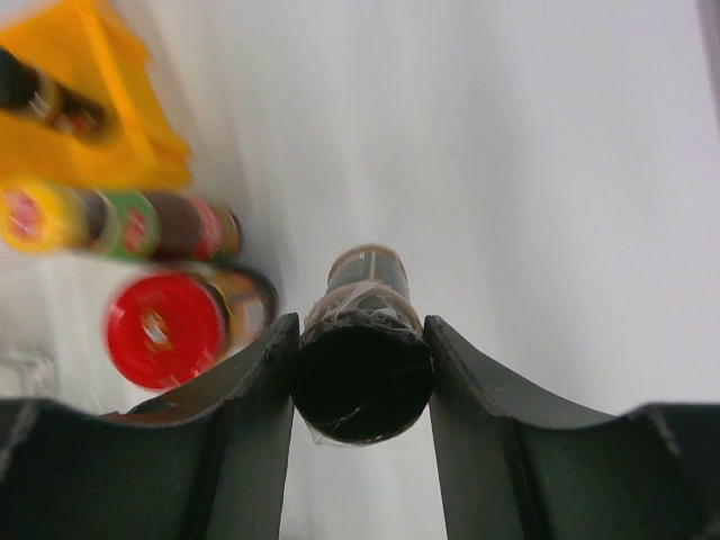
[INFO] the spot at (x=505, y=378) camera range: 9.1cm
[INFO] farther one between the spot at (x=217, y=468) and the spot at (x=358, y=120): the spot at (x=358, y=120)
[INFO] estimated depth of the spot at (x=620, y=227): 34.1cm
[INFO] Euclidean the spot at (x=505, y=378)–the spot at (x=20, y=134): 41.2cm
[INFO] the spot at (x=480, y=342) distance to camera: 35.3cm
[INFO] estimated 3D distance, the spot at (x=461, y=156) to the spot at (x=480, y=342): 14.9cm
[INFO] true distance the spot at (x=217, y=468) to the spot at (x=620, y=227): 35.9cm
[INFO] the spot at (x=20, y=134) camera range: 34.2cm
